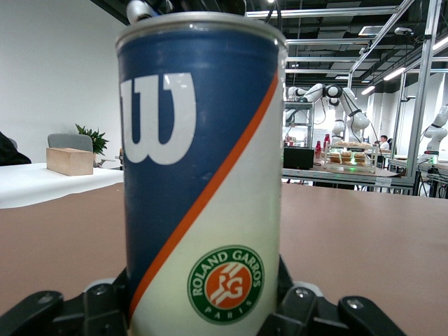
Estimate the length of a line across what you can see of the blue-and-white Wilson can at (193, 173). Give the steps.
Real size ≈ 5.7 cm
Opposite edges: (124, 173), (280, 173)
Size in pixels = 280 − 124 = 156 px
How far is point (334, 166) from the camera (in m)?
1.82
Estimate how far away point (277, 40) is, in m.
0.09
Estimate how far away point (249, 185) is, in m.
0.09
